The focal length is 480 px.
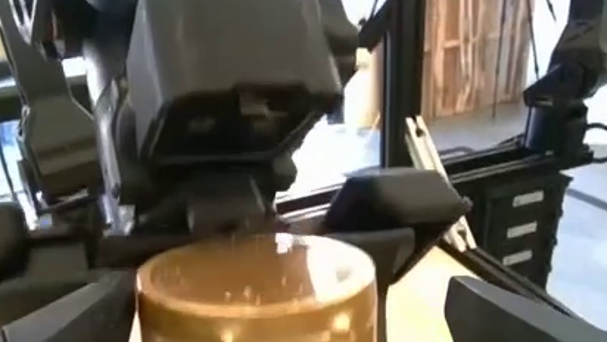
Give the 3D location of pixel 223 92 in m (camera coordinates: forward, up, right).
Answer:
(0.105, 0.017, -0.018)

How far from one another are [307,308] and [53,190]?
0.392 metres

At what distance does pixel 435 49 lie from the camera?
3534mm

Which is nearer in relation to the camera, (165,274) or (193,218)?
(165,274)

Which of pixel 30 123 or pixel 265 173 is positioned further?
pixel 30 123

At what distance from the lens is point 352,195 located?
0.576 feet

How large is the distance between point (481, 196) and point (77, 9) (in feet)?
1.769

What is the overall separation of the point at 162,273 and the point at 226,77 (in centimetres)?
4.6

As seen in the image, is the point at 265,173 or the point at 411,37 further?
the point at 411,37

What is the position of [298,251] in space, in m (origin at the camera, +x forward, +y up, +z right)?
(0.119, -0.020, -0.002)

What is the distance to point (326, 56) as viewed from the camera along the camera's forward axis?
0.120 meters

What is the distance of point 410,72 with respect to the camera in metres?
0.528

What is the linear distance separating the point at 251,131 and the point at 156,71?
0.031 m

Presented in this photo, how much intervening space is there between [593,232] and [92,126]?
2.197 m

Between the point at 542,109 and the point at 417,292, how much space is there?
348 mm

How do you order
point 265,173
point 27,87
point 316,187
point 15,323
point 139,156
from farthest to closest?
point 316,187
point 27,87
point 265,173
point 139,156
point 15,323

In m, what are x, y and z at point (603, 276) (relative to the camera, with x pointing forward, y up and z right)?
(1.812, -0.382, 1.066)

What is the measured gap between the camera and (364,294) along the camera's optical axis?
0.099 metres

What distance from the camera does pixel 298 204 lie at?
57.8cm

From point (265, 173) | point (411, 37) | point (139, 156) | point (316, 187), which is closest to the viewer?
point (139, 156)

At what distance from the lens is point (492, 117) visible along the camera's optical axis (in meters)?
3.573

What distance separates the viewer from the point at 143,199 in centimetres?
13.9

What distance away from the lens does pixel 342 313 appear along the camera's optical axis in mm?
93
